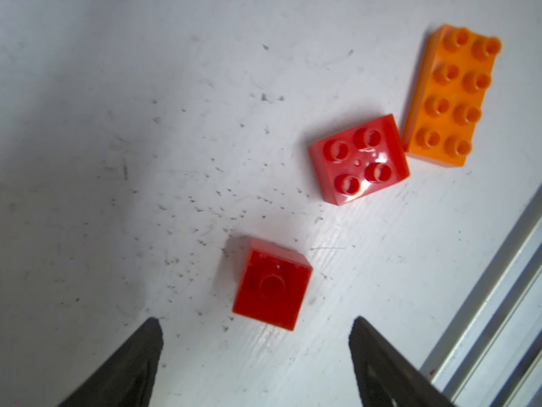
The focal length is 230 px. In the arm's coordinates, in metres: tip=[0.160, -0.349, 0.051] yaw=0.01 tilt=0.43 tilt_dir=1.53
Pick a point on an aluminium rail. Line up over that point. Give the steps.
Aluminium rail: pixel (514, 280)
Going straight down, the gripper lands at: (253, 306)
Offset right in the image ≈ 0.154 m
Offset up in the image ≈ 0.002 m
Image right, in the arm's axes = (cos(yaw), sin(yaw)) = (cos(0.01), sin(0.01)) = (1.000, 0.010)
Image up, in the arm's axes = (-sin(yaw), cos(yaw)) = (-0.010, 1.000)
Move = offset right × image right + offset up × image up = 0.154 × (1.000, 0.010) + 0.002 × (-0.010, 1.000) = (0.154, 0.004) m
Goal = tip + move = (0.160, -0.349) + (0.154, 0.004) = (0.314, -0.345) m
Length of the move = √(0.154² + 0.004²) = 0.154 m
Lined up before the move (within 0.02 m)? 0.154 ≥ 0.02, so no
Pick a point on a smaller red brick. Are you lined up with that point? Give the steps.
Smaller red brick: pixel (271, 283)
Going straight down, the gripper lands at: (253, 306)
Offset right in the image ≈ 0.009 m
Offset up in the image ≈ 0.011 m
Image right, in the arm's axes = (cos(yaw), sin(yaw)) = (cos(0.01), sin(0.01)) = (1.000, 0.010)
Image up, in the arm's axes = (-sin(yaw), cos(yaw)) = (-0.010, 1.000)
Move = offset right × image right + offset up × image up = 0.009 × (1.000, 0.010) + 0.011 × (-0.010, 1.000) = (0.009, 0.011) m
Goal = tip + move = (0.160, -0.349) + (0.009, 0.011) = (0.169, -0.338) m
Length of the move = √(0.009² + 0.011²) = 0.014 m
Lined up (within 0.02 m)? 0.014 < 0.02, so yes
